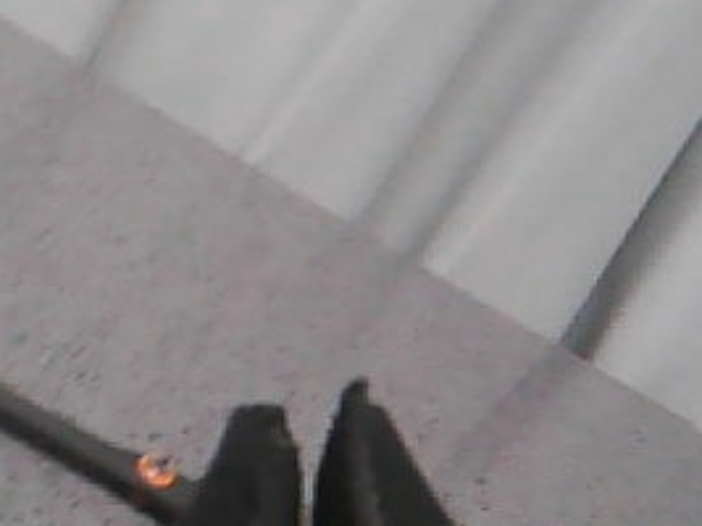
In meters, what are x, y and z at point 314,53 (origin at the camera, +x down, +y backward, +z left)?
(-0.100, -0.614, 0.018)

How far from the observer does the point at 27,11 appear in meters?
0.590

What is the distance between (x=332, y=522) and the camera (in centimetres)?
10.3

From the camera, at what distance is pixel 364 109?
0.624 m

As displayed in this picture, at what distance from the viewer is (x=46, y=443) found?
341mm

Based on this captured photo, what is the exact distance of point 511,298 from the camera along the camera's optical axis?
687 mm

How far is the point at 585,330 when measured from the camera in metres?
0.722

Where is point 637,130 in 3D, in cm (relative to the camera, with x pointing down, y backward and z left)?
(-6.7, -65.2, -14.4)

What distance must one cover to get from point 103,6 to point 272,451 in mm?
523

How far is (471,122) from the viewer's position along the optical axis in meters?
0.658

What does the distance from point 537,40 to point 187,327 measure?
27.4 cm

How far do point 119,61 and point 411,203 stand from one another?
0.166 metres

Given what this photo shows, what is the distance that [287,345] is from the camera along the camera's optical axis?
1.618 feet

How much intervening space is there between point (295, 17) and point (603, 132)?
164 millimetres

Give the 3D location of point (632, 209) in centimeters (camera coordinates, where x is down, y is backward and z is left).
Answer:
(-2.9, -68.4, -14.7)

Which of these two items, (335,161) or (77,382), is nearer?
(77,382)

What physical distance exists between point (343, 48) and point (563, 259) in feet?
0.560

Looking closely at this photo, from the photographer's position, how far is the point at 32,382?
0.365 metres

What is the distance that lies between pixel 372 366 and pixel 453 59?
0.579 ft
